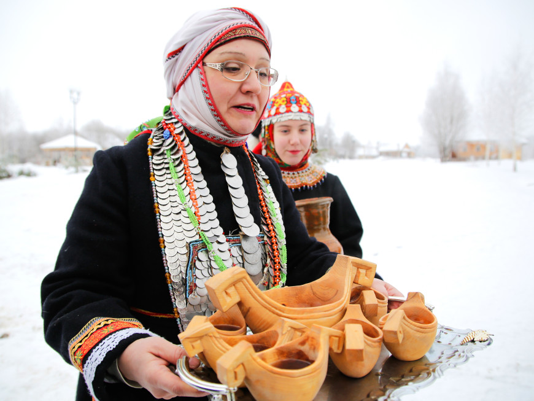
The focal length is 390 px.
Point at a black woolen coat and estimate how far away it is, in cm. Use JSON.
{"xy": [135, 256], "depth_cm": 73.0}
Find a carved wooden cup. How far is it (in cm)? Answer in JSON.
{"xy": [355, 344], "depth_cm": 49.4}
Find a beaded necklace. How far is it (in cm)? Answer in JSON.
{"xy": [201, 220], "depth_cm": 76.0}
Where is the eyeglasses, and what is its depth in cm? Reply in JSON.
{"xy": [243, 72], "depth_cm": 75.4}
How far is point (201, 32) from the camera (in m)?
0.78
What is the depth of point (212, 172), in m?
0.82
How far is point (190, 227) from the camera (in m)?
0.75
